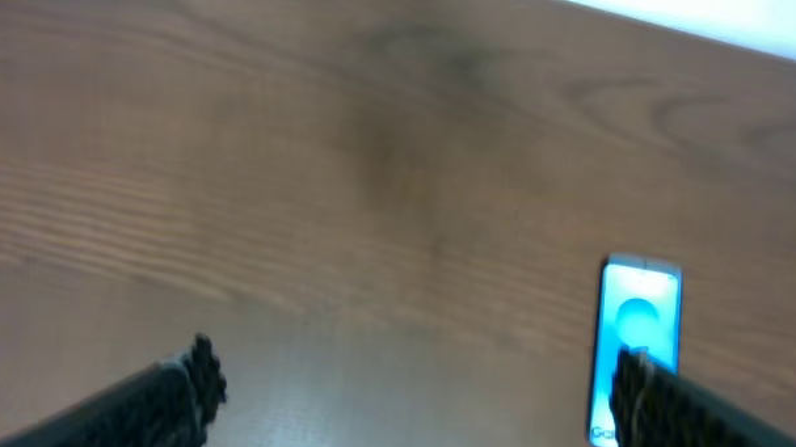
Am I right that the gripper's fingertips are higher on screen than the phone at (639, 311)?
No.
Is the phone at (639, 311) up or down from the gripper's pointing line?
Go down.
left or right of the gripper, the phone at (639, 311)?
Right, as far as I can tell.
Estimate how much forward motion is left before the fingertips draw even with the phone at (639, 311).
23.3 cm in the pointing direction.
